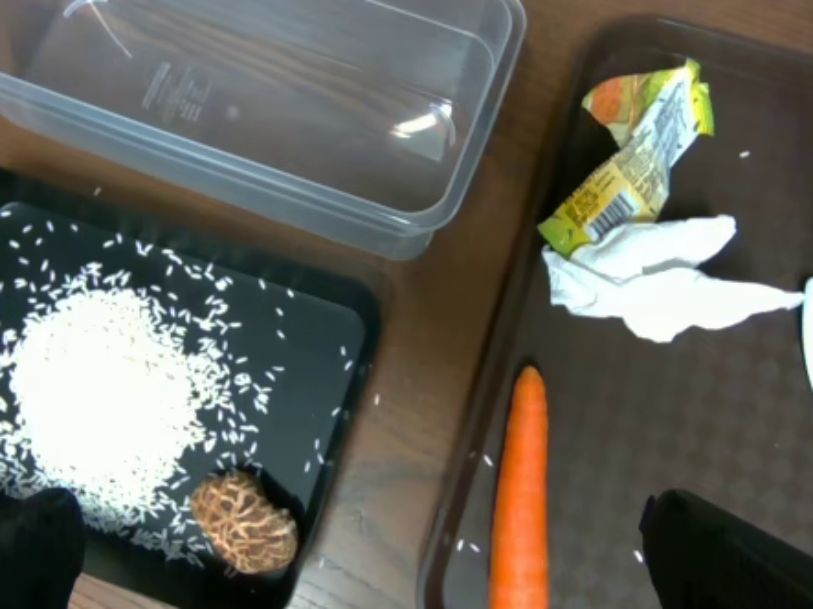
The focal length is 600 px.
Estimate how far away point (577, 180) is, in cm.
36.7
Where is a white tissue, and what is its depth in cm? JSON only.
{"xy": [630, 279], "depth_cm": 32.7}
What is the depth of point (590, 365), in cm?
34.9
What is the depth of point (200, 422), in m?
0.35
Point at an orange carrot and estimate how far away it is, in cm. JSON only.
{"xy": [520, 591], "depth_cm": 30.0}
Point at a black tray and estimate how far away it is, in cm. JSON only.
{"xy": [239, 600], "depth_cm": 32.1}
